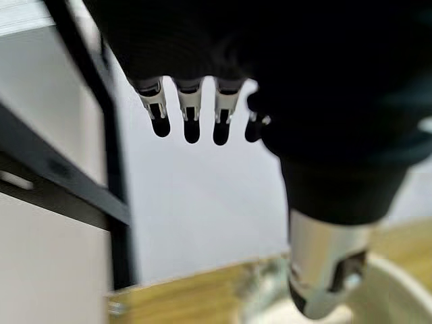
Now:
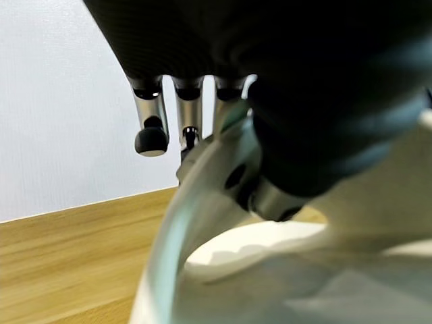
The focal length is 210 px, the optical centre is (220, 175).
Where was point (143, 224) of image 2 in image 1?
[407, 259]
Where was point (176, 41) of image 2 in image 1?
on the gripper
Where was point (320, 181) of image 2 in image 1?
on the gripper
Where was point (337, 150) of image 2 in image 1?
on the gripper
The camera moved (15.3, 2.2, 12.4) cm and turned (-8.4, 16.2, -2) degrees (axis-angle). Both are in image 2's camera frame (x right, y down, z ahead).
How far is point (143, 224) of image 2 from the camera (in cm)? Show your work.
Same point in image 1: (407, 259)
Lens distortion: small
With the camera's turn undone = (407, 259) rotated by (8.4, -16.2, 2) degrees = (313, 218)
Parallax in x = 313 - 143 = 170 px
Pixels from centre = 313 - 220 = 93 px
Depth = (focal length × move right - pixels from centre × move ahead) / parallax = (210 × 15.3 - 93 × 12.4) / 170 = (3213 - 1153.2) / 170 = 2059.8 / 170 = 12.1 cm
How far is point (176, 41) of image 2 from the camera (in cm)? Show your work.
Same point in image 1: it moves with the camera, so can't triangulate
Depth by eye ≈ 6.1 cm
